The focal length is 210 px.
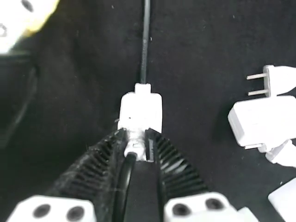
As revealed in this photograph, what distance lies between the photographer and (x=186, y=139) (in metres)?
0.165

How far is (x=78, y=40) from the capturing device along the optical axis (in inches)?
5.29

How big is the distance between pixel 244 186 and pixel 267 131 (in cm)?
7.4

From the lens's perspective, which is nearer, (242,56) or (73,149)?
(242,56)

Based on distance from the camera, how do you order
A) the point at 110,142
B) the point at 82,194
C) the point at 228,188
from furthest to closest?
the point at 228,188 > the point at 110,142 > the point at 82,194

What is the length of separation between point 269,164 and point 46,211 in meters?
0.173

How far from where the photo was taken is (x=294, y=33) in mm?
137

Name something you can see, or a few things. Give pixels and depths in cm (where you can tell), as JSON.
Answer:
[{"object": "white outlet block", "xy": [257, 121], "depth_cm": 13.8}, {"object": "loose two-prong plug", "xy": [276, 78], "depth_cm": 14.1}, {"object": "white plug", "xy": [133, 141]}, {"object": "black cord", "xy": [146, 41]}]

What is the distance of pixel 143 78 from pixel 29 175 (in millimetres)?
124

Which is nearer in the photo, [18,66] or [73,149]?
[18,66]

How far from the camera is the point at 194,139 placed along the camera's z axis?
0.165 metres

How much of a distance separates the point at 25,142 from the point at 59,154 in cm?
2.6

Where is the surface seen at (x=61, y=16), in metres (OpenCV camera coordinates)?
(-0.051, -0.057, 0.129)

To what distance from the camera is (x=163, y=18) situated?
0.130 meters

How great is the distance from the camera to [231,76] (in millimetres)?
147

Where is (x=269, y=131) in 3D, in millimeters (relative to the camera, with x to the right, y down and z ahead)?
(79, 15, 135)

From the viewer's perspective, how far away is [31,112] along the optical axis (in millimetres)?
152

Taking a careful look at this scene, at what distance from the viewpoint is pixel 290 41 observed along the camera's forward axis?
0.456 feet
